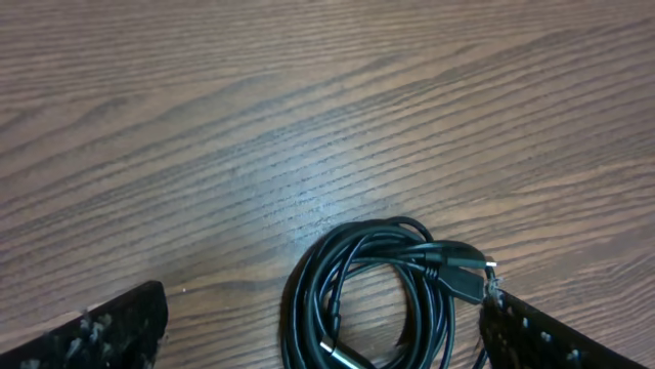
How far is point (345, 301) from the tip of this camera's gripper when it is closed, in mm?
117

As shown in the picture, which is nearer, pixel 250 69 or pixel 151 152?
pixel 151 152

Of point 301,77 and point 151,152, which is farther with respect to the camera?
point 301,77

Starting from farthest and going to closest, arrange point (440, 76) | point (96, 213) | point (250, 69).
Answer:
point (440, 76) > point (250, 69) > point (96, 213)

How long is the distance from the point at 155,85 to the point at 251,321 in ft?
0.520

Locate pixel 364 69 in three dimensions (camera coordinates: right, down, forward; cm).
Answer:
(2.6, -8.4, 24.2)

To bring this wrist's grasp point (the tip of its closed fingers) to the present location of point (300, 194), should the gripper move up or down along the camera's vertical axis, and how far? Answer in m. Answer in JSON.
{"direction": "up", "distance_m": 0.028}

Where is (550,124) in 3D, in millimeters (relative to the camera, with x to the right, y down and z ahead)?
(176, -48, 262)

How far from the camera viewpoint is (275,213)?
208mm

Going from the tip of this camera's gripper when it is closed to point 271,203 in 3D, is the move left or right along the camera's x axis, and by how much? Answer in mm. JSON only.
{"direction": "left", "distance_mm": 35}

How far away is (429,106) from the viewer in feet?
0.804

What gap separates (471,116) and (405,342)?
16.7 centimetres

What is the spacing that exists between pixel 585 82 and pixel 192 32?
31.5cm

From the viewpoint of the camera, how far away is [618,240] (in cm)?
25.1

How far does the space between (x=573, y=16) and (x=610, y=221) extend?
0.594 ft

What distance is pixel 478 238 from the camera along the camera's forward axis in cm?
23.0

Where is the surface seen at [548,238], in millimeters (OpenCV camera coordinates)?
(160, 39, 240)

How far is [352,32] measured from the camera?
24.6 centimetres

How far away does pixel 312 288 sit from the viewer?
0.172 m

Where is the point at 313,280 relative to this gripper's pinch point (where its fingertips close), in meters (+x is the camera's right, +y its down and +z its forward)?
(-0.007, 0.016, 0.078)

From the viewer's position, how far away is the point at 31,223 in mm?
183

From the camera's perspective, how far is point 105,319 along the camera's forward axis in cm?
7.0

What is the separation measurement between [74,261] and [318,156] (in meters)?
0.153

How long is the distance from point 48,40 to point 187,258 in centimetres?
16.2

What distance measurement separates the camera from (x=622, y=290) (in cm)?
24.3

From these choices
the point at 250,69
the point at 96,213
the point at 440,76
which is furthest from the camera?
the point at 440,76
